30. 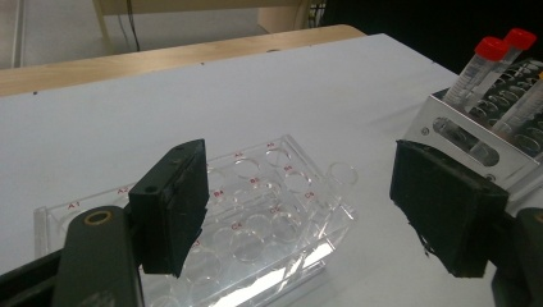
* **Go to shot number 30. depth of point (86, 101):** 0.313 m
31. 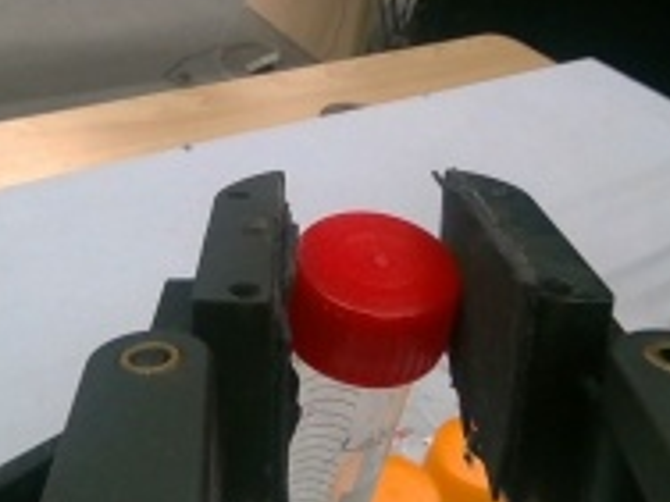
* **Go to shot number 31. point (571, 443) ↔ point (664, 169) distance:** 0.514 m
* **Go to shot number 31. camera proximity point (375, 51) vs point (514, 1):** Point (514, 1)
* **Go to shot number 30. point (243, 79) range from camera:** 0.386 m
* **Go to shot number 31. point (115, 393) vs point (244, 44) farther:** Point (244, 44)
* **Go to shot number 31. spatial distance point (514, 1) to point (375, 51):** 0.646 m
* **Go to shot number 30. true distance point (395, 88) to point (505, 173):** 0.216 m
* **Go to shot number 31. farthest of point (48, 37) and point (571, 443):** Point (48, 37)
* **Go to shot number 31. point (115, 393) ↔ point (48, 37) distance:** 2.212 m
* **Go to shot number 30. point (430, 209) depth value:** 0.081 m
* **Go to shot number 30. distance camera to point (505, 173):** 0.239 m
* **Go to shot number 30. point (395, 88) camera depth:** 0.421 m
